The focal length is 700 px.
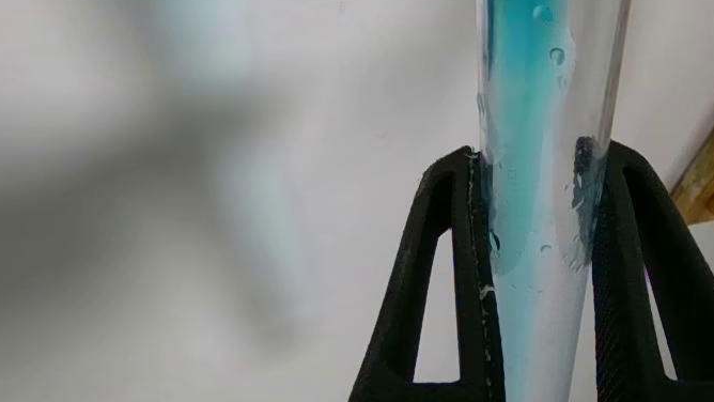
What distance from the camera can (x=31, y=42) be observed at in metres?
0.16

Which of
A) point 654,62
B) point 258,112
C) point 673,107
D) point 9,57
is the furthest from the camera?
point 673,107

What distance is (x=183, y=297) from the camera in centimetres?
23.8

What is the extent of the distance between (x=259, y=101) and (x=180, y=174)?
0.03m

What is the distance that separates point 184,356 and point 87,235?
0.247ft

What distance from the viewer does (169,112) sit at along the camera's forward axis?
0.18 m

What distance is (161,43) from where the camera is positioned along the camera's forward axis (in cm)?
17.0

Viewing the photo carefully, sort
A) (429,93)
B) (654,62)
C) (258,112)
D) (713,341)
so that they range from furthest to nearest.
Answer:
(654,62) > (429,93) > (258,112) > (713,341)

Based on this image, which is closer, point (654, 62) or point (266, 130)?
point (266, 130)

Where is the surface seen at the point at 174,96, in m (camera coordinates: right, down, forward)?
(-0.043, -0.026, 0.181)

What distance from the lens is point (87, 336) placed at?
230 mm

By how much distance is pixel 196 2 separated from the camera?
166 millimetres

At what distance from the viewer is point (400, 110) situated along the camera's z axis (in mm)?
218

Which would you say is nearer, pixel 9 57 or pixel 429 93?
pixel 9 57

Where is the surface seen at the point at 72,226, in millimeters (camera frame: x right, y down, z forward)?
(-73, 6, 197)

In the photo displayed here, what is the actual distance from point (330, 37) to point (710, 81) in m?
0.18

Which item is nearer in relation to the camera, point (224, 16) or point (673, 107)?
point (224, 16)

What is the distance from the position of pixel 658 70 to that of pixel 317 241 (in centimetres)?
14.5

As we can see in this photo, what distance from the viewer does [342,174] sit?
8.98 inches

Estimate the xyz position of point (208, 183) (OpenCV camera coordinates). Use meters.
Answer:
(-0.040, -0.005, 0.206)

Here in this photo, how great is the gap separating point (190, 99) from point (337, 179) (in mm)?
59

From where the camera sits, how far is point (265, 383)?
0.981ft

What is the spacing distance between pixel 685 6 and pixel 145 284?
0.672 ft
